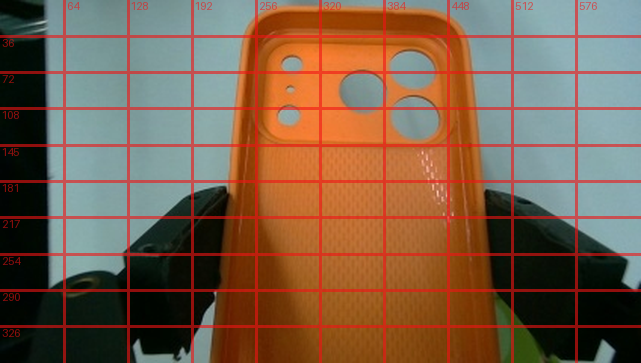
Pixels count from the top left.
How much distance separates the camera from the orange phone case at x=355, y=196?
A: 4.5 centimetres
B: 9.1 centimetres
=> B
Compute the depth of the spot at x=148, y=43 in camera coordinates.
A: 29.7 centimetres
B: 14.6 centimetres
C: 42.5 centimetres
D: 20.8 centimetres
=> D
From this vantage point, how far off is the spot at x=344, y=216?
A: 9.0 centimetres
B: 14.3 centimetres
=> A
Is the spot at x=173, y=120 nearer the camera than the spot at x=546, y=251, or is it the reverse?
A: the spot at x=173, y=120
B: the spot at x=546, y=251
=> B
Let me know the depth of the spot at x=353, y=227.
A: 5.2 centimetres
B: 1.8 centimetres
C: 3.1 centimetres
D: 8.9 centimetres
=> D
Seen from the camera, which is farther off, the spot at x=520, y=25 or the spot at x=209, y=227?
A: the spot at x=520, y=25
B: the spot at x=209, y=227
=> A
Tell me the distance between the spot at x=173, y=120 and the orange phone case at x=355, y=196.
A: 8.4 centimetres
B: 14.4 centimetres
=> B
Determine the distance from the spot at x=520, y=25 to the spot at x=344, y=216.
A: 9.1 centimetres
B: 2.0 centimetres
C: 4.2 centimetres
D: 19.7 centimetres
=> D
